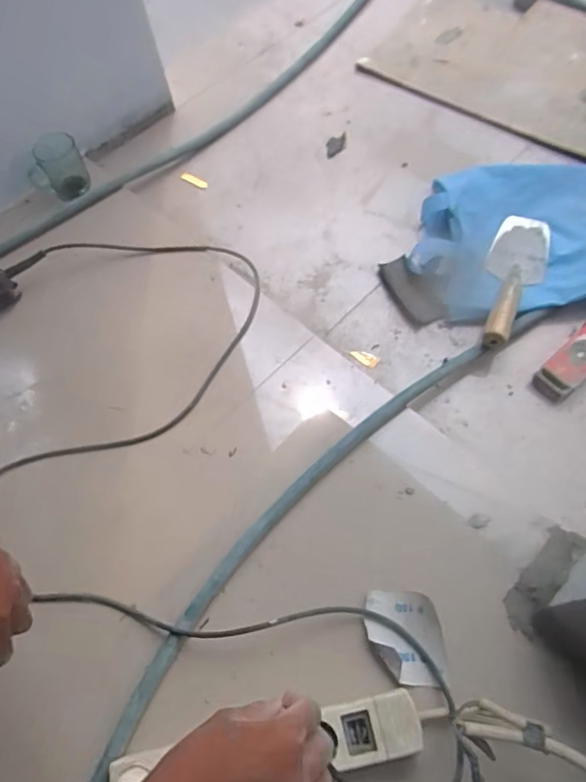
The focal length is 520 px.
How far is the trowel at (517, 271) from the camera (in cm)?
83.7
